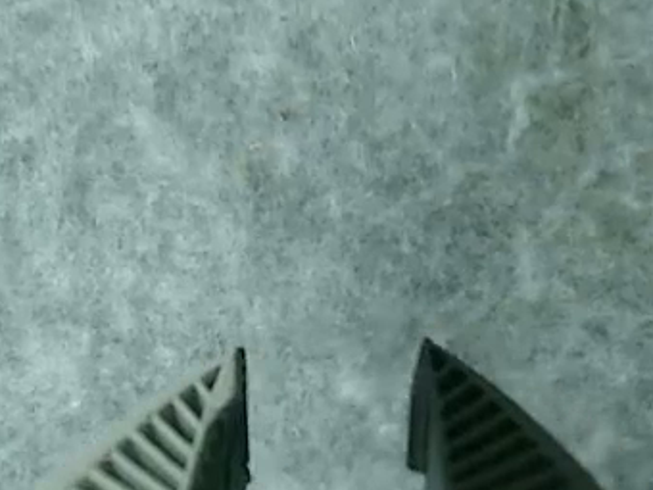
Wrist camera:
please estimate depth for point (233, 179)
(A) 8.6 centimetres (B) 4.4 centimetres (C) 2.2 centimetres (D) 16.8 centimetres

(D) 16.8 centimetres

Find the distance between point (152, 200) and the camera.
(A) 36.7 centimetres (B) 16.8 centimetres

(B) 16.8 centimetres

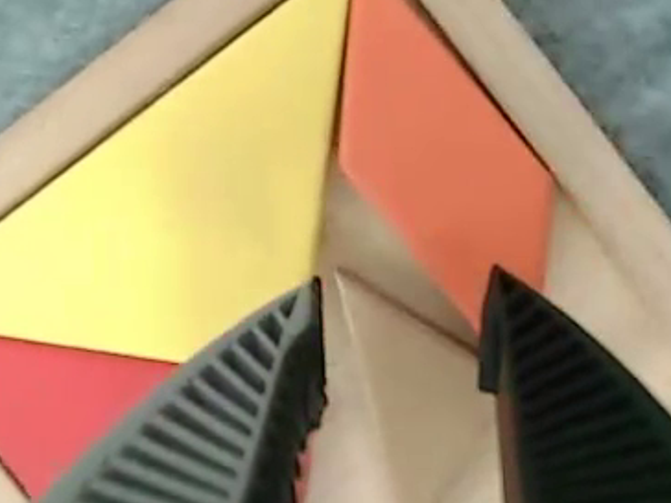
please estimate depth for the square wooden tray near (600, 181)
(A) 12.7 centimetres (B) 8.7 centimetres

(A) 12.7 centimetres

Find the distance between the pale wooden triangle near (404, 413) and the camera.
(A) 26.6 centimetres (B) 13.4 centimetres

(B) 13.4 centimetres

